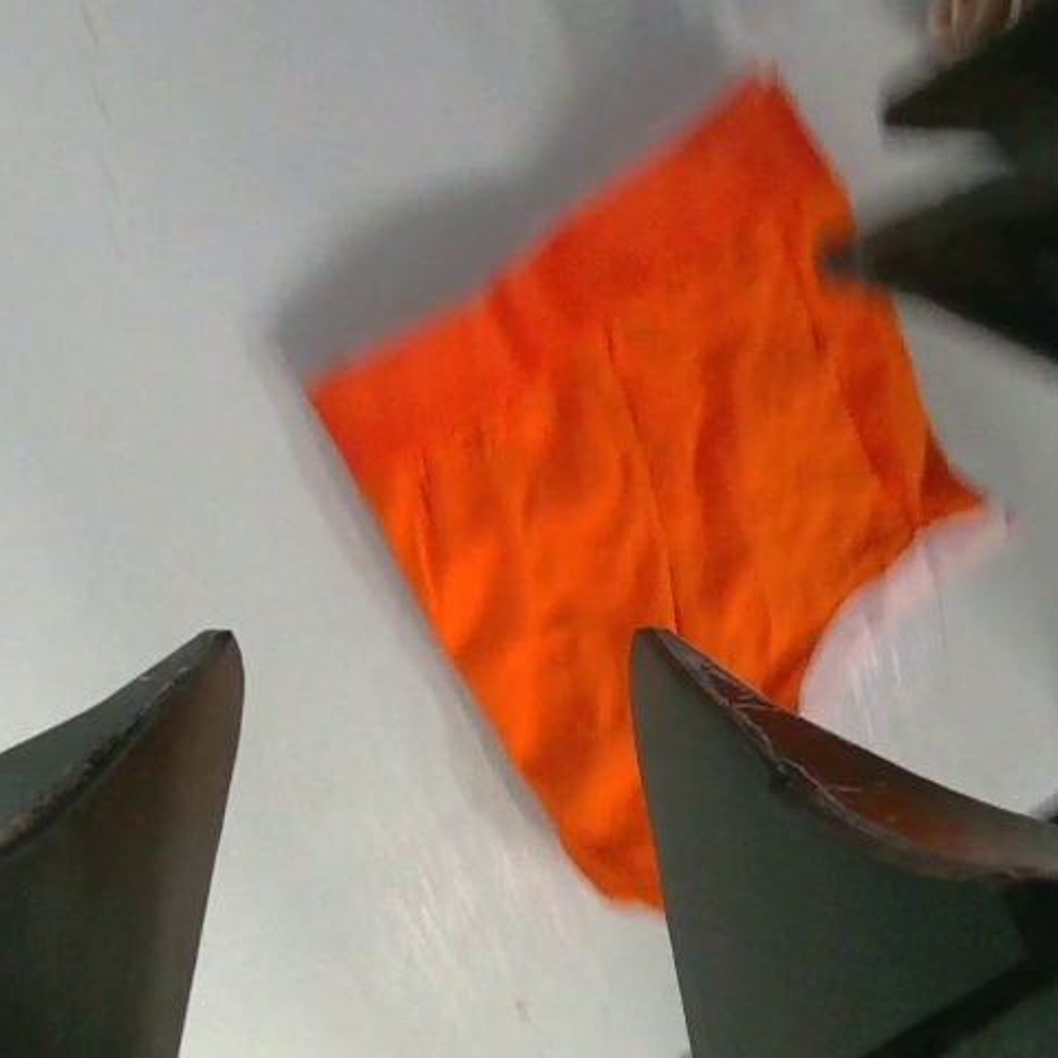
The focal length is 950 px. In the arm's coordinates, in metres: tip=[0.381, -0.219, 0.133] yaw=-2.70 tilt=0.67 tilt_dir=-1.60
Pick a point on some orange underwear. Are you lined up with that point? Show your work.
Orange underwear: at (640, 450)
Spot straight below the gripper: (285, 482)
Offset right in the image ≈ 0.104 m
Offset up in the image ≈ 0.003 m
Image right, in the arm's axes = (cos(yaw), sin(yaw)) = (cos(-2.70), sin(-2.70)) = (-0.904, -0.427)
Image up, in the arm's axes = (-sin(yaw), cos(yaw)) = (0.427, -0.904)
Move = offset right * image right + offset up * image up = 0.104 * (-0.904, -0.427) + 0.003 * (0.427, -0.904) = (-0.093, -0.047) m
Target = tip + move = (0.381, -0.219) + (-0.093, -0.047) = (0.288, -0.266) m
Distance to move = sqrt((-0.093)^2 + (-0.047)^2) = 0.104 m
Lined up (within 0.02 m)? 0.104 >= 0.02, so no
